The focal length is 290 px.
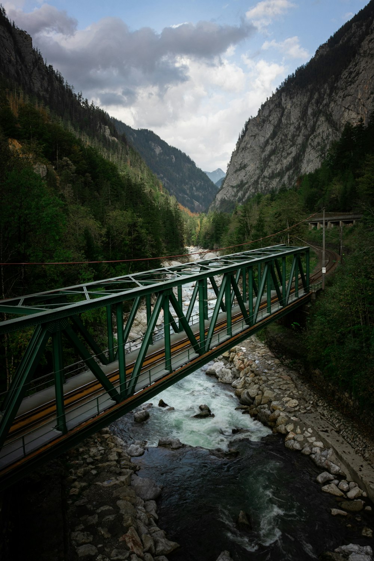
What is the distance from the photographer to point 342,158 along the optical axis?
70.0 m

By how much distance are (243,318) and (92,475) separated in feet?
34.6

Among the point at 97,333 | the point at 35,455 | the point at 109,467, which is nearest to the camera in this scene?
the point at 35,455

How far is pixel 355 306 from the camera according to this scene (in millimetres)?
16391

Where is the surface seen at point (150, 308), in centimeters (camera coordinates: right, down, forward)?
(-182, 139, 1438)

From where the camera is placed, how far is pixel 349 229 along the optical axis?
150ft

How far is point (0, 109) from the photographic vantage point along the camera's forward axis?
171 feet

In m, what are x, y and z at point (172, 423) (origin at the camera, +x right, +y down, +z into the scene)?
(-0.88, 8.50, 17.34)

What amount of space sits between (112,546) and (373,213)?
24.8 metres

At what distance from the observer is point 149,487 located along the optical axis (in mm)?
12406

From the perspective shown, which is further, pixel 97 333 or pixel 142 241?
pixel 142 241

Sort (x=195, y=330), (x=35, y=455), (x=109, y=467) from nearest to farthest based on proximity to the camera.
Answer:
1. (x=35, y=455)
2. (x=109, y=467)
3. (x=195, y=330)

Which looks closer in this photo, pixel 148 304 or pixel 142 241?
pixel 148 304

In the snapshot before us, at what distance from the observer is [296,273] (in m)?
22.1

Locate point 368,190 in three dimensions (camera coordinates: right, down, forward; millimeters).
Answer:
(23330, -11629, 37469)

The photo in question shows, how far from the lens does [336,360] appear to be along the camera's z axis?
671 inches

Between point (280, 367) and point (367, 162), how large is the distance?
35.6 metres

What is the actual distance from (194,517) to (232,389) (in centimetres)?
1028

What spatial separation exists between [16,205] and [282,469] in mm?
20670

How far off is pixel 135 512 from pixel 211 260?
41.0 feet

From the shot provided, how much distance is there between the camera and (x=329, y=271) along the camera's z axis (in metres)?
30.7

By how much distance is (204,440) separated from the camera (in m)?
15.8
